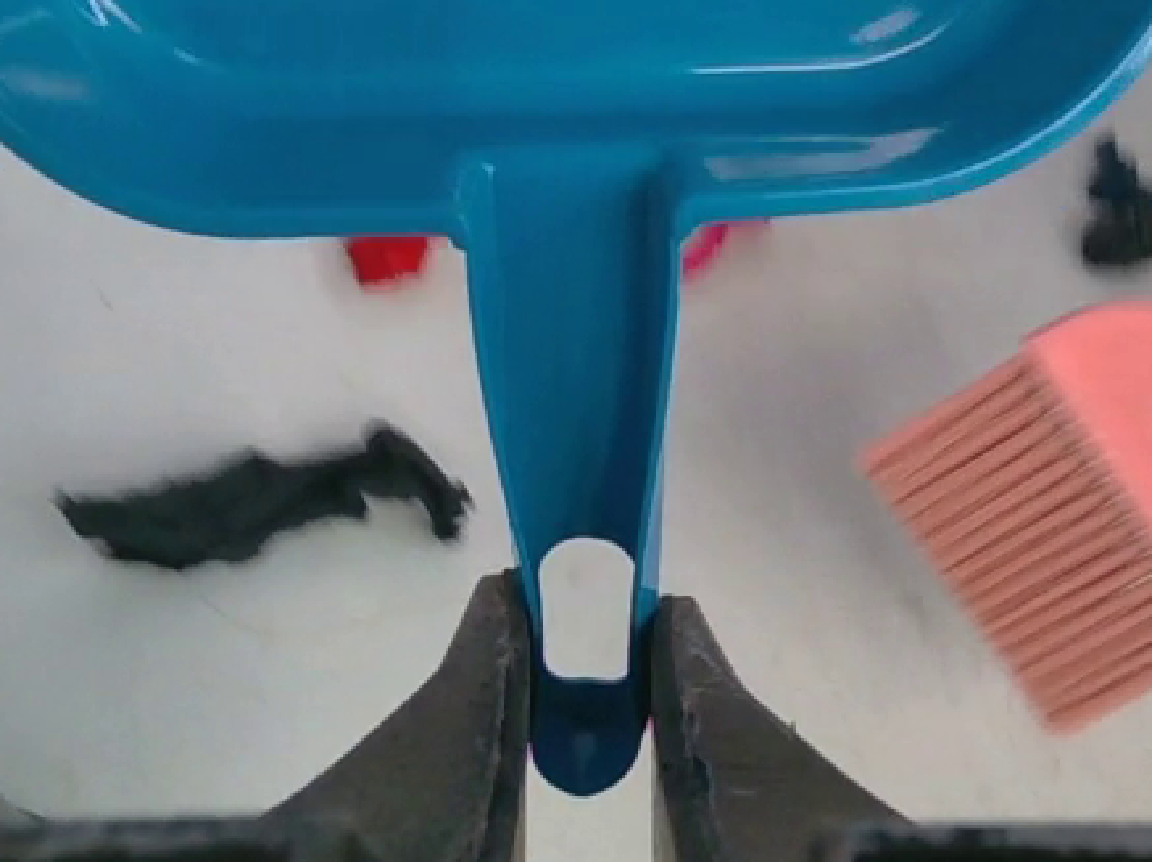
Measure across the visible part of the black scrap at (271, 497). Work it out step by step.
Actual size ≈ 13.5 cm
Edge pixels: (66, 518), (451, 479)
Size in the image = sqrt((451 - 66)^2 + (518 - 479)^2) = 387 px
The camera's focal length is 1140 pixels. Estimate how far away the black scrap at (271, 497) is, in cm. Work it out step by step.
Depth = focal length * actual size / size in the image = 1140 * 13.5 / 387 = 39.8 cm
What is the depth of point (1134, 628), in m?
0.35
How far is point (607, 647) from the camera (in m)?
0.12
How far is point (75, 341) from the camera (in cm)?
45.4
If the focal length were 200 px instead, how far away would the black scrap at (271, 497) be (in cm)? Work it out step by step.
Depth = focal length * actual size / size in the image = 200 * 13.5 / 387 = 7.0 cm
